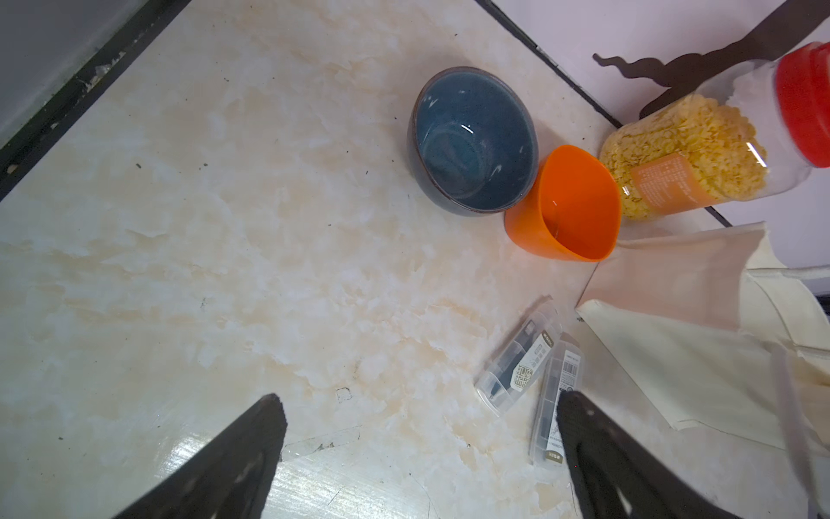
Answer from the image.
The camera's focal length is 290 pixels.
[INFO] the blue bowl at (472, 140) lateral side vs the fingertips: right
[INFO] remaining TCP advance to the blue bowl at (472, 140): 29.6 centimeters
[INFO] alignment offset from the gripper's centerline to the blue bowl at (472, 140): right 6.3 centimeters, then up 4.1 centimeters
